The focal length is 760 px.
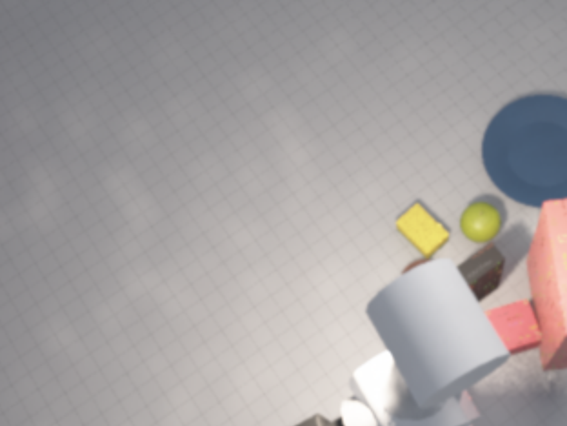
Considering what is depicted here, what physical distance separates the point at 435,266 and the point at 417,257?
0.678 meters

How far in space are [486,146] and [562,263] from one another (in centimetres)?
43.1

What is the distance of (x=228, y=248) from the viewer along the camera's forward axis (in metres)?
1.490

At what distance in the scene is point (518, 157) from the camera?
4.714 feet

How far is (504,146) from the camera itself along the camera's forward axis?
1449 millimetres

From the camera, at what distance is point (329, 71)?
1.596 metres

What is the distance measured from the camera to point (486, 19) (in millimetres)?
1572

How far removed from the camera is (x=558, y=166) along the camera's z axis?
4.636 ft

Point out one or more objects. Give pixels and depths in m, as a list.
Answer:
- sponge (422, 232): 1.381 m
- plate (544, 150): 1.432 m

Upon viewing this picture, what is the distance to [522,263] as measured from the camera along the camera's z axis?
1.360 metres

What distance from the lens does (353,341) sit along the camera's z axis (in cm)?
136.9

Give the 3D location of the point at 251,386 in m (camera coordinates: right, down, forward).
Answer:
(-0.058, 0.314, 1.376)

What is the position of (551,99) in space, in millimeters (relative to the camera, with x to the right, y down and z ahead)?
(524, -225, 1456)
